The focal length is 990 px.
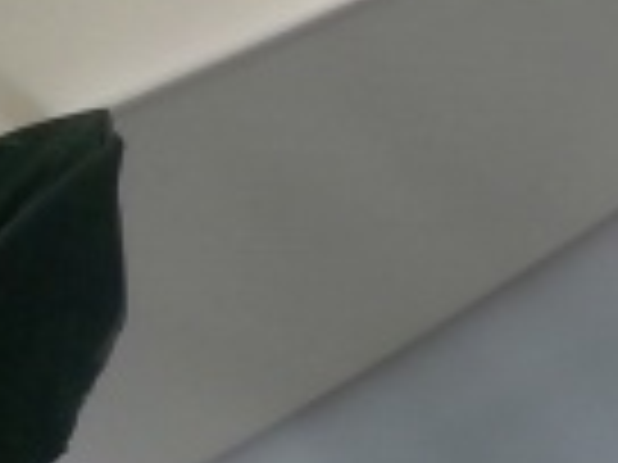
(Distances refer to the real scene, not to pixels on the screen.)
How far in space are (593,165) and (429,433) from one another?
0.089 meters

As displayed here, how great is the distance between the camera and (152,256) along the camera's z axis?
20.9 cm

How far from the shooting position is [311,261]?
0.237 m

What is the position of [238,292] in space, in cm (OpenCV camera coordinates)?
(-1.5, 1.3, 23.3)

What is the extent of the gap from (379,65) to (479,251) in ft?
0.306

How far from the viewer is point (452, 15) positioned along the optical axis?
200 millimetres

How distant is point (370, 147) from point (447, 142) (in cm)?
2.3

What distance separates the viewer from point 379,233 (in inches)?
9.61

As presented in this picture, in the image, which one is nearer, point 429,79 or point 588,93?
point 429,79

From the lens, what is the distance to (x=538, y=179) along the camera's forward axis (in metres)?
0.266

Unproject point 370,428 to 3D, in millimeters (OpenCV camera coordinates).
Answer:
(19, 56, 291)

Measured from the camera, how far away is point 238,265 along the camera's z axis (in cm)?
22.5

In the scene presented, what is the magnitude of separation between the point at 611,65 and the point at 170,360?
0.430 feet

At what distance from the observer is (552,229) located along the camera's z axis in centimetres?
29.1

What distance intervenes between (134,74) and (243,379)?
0.170 meters

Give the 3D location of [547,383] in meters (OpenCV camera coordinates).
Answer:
(0.070, 0.044, 0.289)

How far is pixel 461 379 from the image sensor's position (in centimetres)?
29.5

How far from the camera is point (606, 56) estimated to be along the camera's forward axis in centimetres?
24.1

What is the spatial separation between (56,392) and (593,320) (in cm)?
24.0
